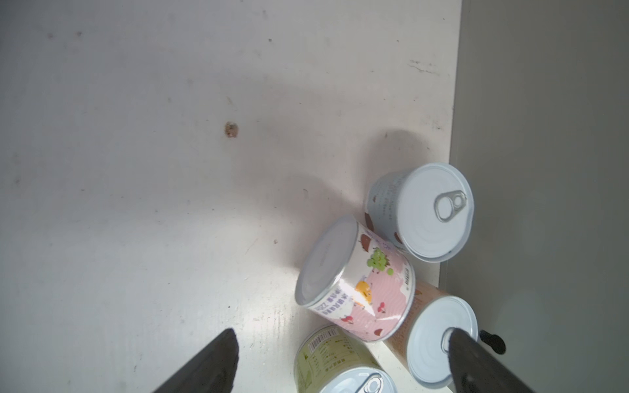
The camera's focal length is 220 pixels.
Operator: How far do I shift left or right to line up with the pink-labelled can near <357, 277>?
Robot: Something like 1.5 cm to the right.
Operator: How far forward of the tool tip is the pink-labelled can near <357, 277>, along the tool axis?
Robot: I'd say 5.5 cm.
